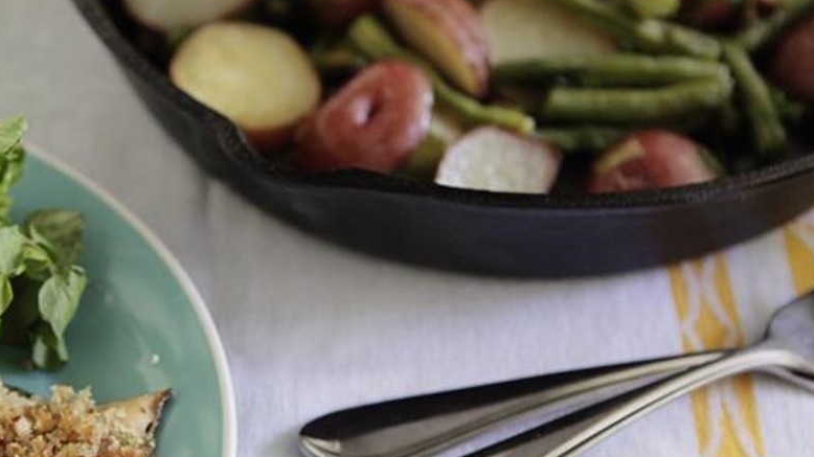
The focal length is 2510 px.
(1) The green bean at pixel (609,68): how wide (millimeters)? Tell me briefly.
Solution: Around 8 mm, I'd say.
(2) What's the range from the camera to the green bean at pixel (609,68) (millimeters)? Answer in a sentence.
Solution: It's 705 mm away.
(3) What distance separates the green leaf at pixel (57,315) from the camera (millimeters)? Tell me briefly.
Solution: About 644 mm.
